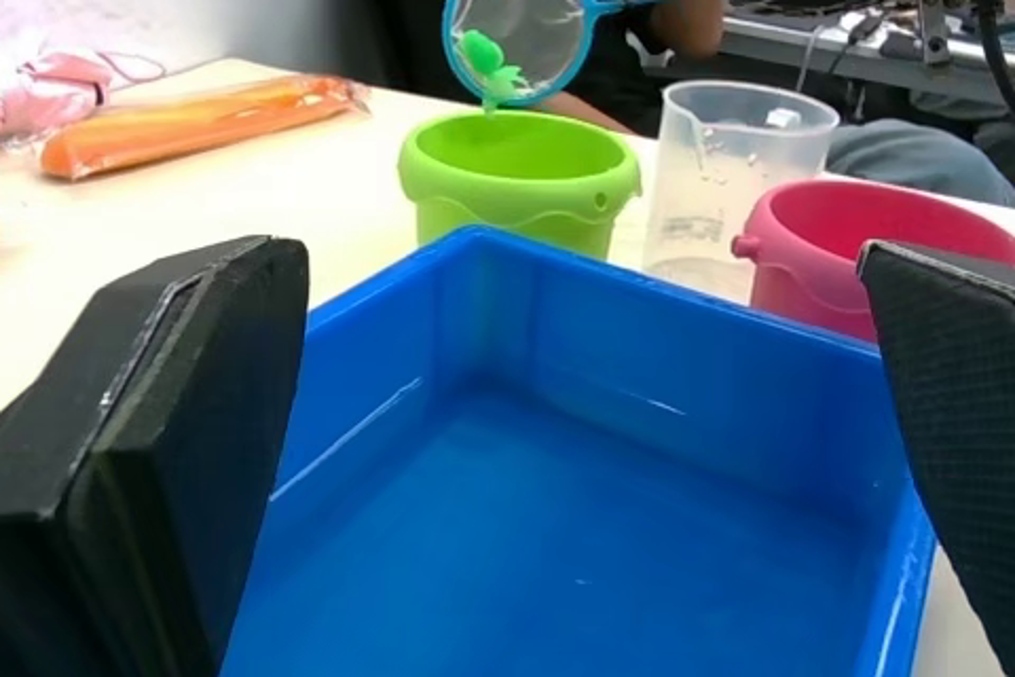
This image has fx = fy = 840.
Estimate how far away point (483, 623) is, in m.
0.26
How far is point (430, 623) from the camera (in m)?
0.26
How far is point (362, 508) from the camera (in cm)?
29.4
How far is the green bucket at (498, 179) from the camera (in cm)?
41.3
